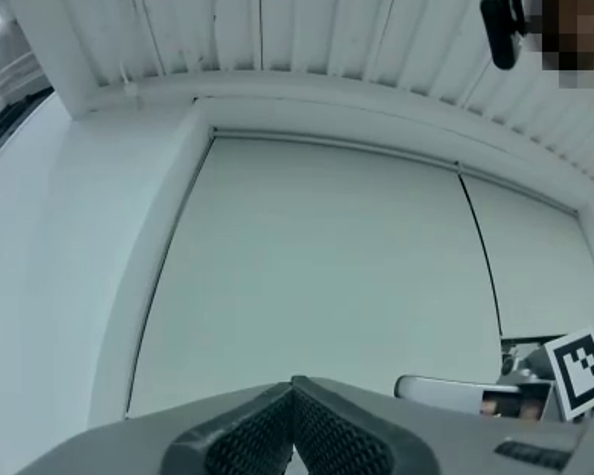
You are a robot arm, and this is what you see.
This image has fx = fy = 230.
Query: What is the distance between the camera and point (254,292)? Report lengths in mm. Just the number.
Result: 894
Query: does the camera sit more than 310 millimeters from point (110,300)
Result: Yes.
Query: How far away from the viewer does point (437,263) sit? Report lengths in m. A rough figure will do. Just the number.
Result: 1.01
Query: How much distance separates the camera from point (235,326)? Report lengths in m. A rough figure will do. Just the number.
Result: 0.82
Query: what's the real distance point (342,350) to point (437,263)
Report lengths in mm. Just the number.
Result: 629
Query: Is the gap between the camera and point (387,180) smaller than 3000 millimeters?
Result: Yes.
